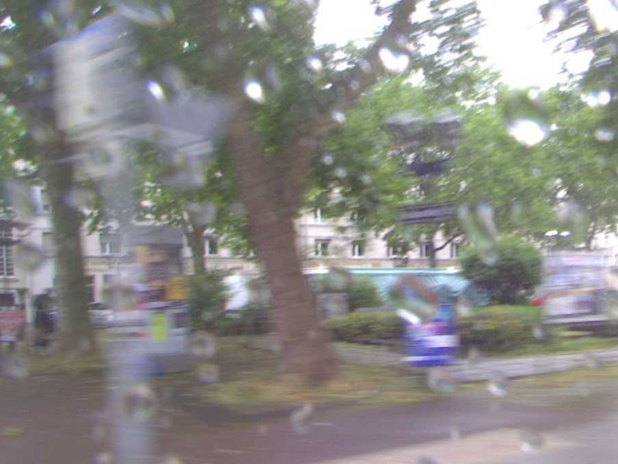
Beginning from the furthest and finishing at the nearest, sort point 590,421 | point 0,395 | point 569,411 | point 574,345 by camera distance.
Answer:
point 574,345, point 0,395, point 569,411, point 590,421

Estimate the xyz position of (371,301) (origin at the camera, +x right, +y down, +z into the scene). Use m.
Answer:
(2.57, 2.69, 27.14)

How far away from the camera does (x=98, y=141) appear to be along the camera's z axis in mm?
4859

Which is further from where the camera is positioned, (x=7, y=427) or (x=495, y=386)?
(x=495, y=386)

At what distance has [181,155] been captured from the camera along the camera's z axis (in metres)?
5.46

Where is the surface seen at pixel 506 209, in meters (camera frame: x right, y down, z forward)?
(12.46, -1.48, 41.65)

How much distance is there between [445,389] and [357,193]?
324 inches

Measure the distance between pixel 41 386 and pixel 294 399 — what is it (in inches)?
207

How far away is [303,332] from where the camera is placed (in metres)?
10.4

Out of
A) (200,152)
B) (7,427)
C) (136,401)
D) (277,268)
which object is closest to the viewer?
(136,401)

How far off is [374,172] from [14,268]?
44476 mm

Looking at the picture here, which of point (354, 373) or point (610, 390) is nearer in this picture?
point (610, 390)

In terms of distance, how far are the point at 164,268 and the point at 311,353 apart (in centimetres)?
436

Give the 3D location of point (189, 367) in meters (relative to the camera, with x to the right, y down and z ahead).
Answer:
(-2.30, 2.59, 13.75)

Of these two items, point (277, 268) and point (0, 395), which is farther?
point (0, 395)

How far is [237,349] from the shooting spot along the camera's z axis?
18.8m

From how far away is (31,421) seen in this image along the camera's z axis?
897 cm

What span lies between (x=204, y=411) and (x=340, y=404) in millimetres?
1830

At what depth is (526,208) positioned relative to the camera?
3881 cm

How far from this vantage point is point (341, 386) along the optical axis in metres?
10.2

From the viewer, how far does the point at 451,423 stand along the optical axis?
7.11m

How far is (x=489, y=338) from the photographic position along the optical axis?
1341 cm

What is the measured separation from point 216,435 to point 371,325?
12445 millimetres
